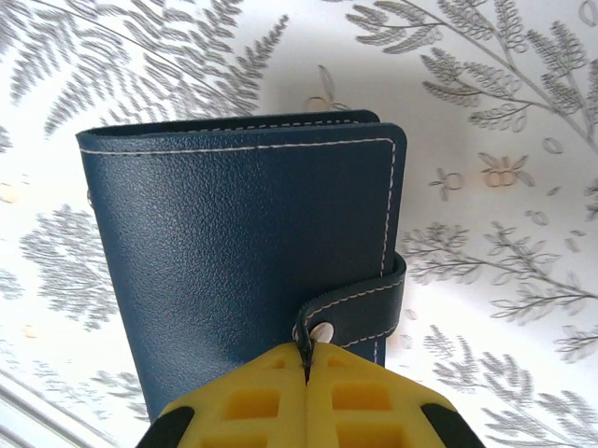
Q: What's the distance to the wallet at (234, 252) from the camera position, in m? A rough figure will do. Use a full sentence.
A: The camera is separated from the wallet at (234, 252) by 0.08 m.
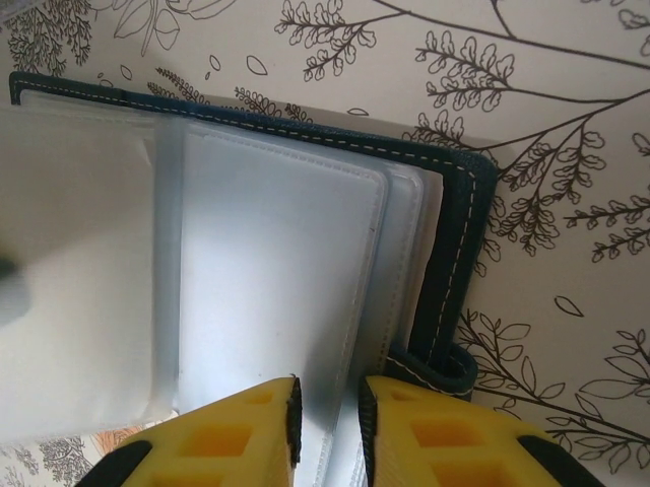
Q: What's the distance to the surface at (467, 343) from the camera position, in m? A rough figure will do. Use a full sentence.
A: The camera is separated from the surface at (467, 343) by 0.09 m.
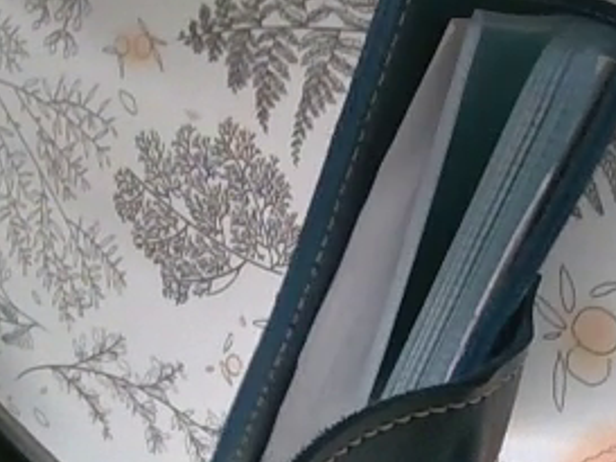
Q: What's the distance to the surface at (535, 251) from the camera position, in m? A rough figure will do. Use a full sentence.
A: The camera is separated from the surface at (535, 251) by 0.12 m.
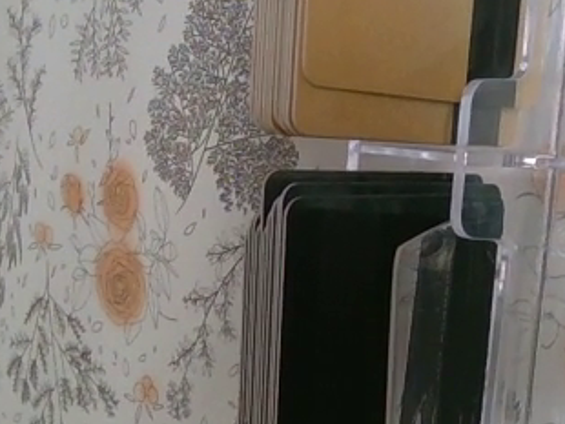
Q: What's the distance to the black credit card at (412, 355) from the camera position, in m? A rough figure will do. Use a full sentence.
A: The camera is separated from the black credit card at (412, 355) by 0.12 m.
